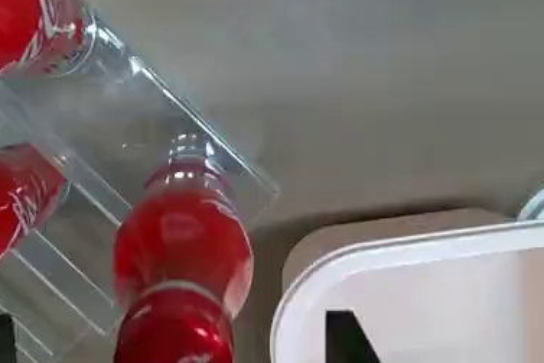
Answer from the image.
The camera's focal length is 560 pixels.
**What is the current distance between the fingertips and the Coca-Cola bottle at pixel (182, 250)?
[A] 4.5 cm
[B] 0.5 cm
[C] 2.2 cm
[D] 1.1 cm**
[C]

